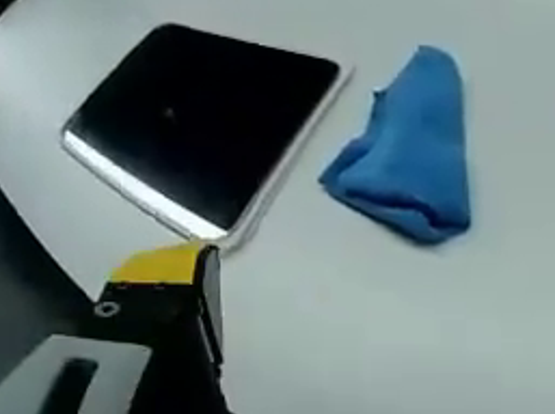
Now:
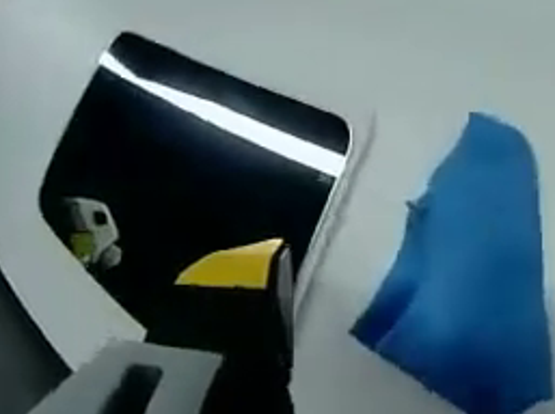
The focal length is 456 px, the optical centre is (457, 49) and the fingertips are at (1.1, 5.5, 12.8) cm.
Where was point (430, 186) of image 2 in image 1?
[389, 84]
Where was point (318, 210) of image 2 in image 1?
[308, 113]
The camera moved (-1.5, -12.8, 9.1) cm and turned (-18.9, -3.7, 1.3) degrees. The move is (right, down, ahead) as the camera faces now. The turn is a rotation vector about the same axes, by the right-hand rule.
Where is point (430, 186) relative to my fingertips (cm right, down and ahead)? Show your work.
Match in image 1: (389, 84)
Lens distortion: small
Corrected for the turn = (389, 84) rotated by (18.9, 3.7, -1.3) degrees = (417, -67)
Shift in y = -67 - 186 = -253 px
Pixels from centre = -67 - 49 = -116 px
Depth = (focal length * move down - pixels from centre * move ahead) / shift = (456 * (-12.8) - (-116) * 9.1) / (-253) = (-5836.8 - (-1055.6)) / (-253) = -4781.2 / (-253) = 18.9 cm
Right of the camera ≈ -1.2 cm
Down from the camera ≈ 5.9 cm
From the fingertips = (right, down, depth) - fingertips = (-1.2, 5.9, 18.9) - (1.1, 5.5, 12.8) = (-2.3, 0.4, 6.1) cm
Between the fingers? no
